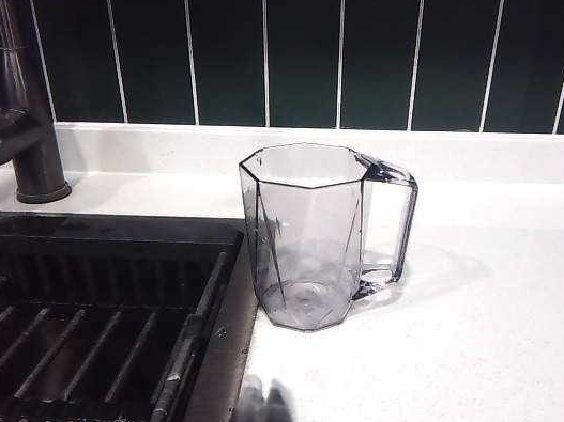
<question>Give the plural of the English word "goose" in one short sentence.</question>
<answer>The plural of "goose" is "geese".</answer>
<question>What's the as-the-crow-flies distance from the mug seen at <308, 236> to the dark slatted rack seen at <57, 350> (cm)? Return JSON.</question>
<answer>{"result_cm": 24.5}</answer>
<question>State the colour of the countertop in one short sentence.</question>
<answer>The countertop is white.</answer>
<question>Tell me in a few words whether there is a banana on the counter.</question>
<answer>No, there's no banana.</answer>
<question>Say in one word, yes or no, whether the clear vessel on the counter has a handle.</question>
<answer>Yes</answer>
